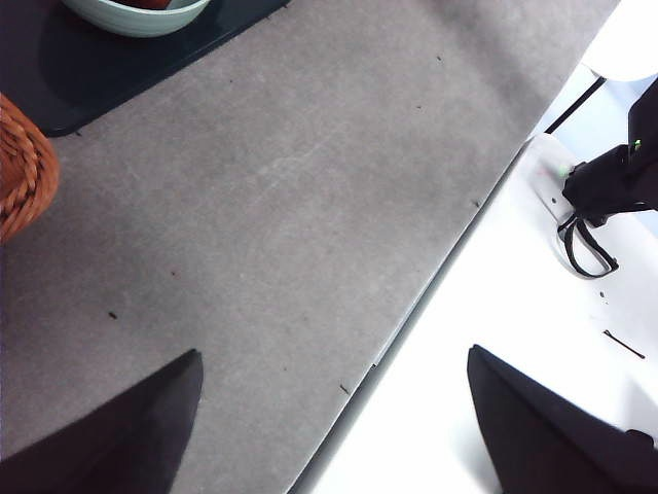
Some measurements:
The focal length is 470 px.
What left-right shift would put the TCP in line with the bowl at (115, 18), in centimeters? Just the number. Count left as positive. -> +13.7
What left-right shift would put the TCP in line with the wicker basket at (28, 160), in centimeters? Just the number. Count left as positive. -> +15.3
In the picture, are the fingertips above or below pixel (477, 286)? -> below
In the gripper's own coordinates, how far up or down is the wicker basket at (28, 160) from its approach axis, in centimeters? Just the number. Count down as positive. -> -3.0
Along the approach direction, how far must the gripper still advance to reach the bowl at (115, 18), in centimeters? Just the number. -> 21.3
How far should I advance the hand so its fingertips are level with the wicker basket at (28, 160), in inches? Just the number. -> 5.0
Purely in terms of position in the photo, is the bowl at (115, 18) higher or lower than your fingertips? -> higher
